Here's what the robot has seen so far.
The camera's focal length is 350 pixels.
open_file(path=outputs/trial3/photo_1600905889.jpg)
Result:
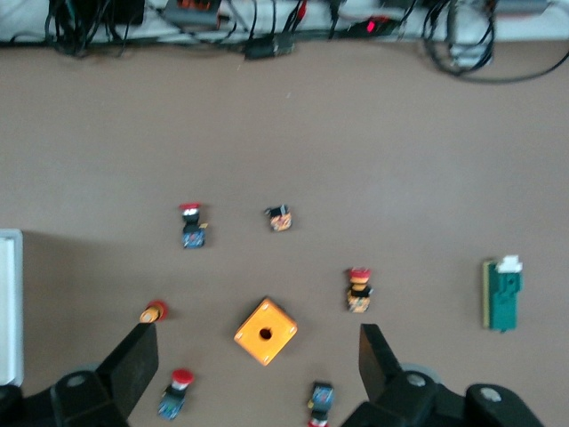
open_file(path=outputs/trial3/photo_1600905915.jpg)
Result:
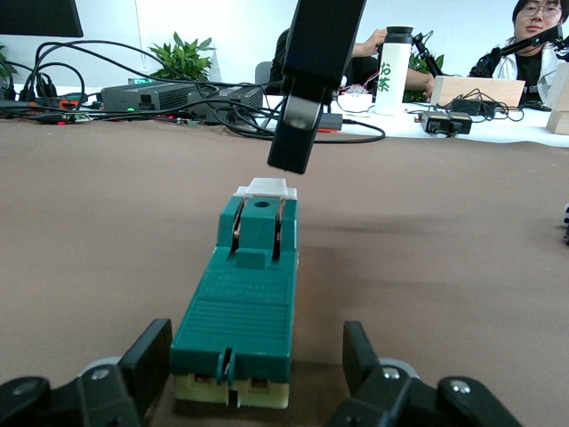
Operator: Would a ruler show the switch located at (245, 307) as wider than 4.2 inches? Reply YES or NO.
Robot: NO
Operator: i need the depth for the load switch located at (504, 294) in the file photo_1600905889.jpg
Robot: 23.6 inches
